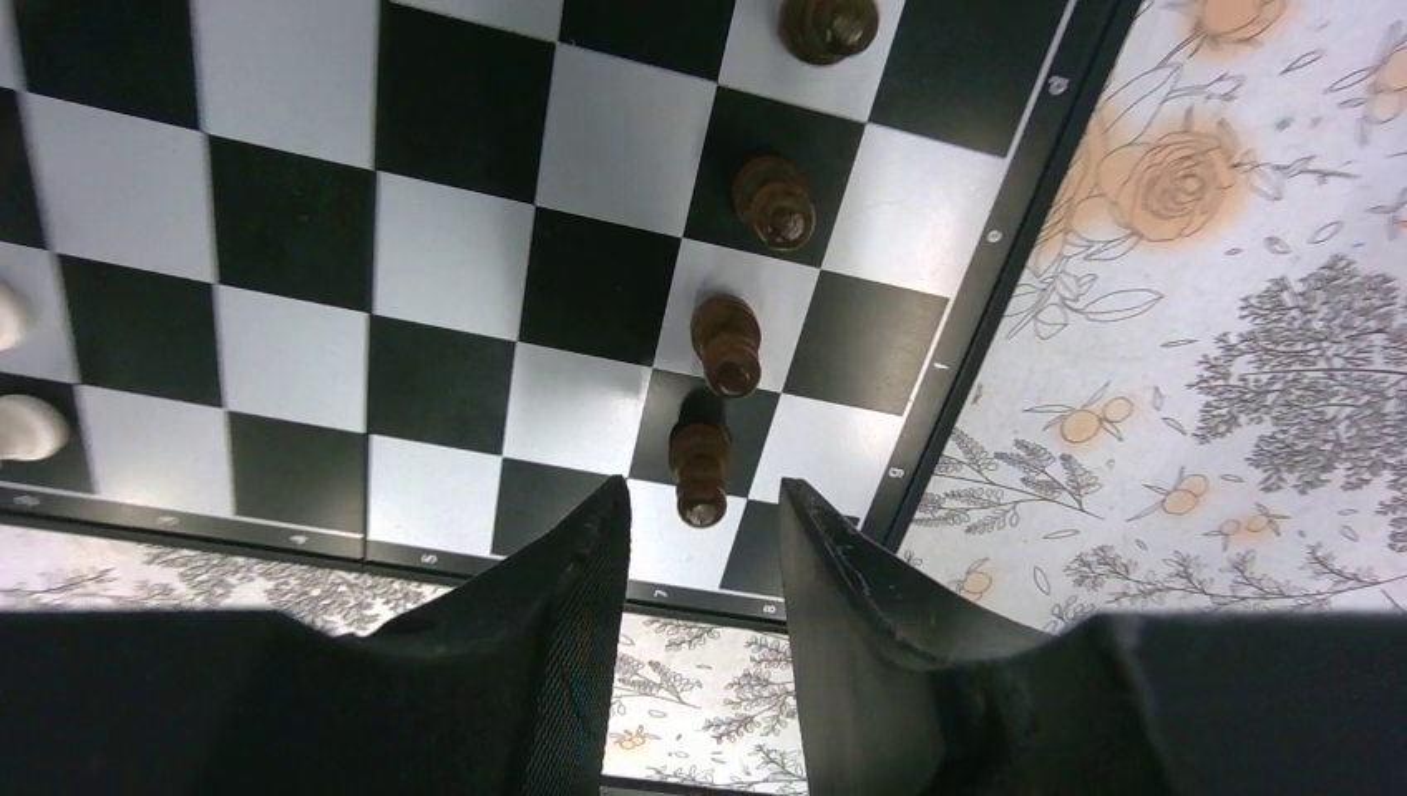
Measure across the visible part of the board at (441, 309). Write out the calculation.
Physical size ~ 20.9 cm
Edge pixels: (34, 309), (979, 309)
Size in pixels = 979 - 34 = 945 px
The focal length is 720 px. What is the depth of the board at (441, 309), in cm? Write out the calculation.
Distance = focal length * physical size / size in pixels = 720 * 20.9 / 945 = 15.9 cm
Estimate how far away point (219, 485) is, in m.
0.18
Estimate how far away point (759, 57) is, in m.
0.14
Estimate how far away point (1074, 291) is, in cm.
18.3
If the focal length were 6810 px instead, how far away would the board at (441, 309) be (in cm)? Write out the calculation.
Distance = focal length * physical size / size in pixels = 6810 * 20.9 / 945 = 150.6 cm
